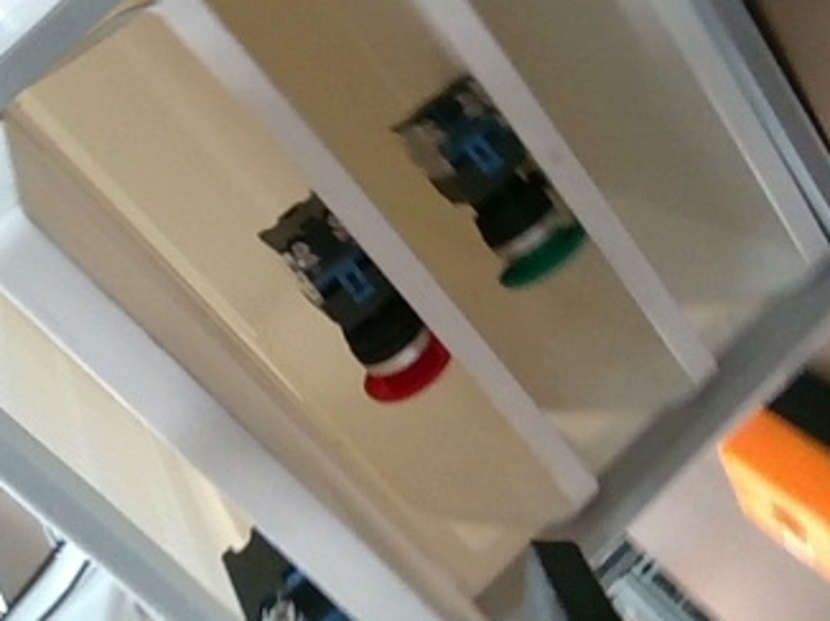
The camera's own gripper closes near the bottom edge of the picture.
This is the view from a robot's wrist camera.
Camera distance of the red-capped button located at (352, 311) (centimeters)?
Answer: 34.7
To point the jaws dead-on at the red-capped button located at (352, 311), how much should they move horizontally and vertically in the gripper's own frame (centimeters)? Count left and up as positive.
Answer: -3.0, 1.4
